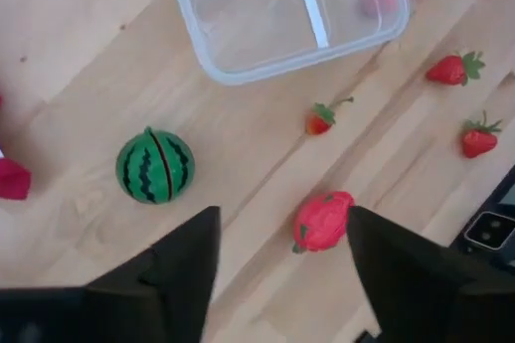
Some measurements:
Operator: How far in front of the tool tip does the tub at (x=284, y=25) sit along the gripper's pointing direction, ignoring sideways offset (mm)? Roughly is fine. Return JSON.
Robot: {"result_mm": 249}
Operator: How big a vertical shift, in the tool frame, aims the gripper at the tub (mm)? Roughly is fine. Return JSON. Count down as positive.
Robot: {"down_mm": -79}
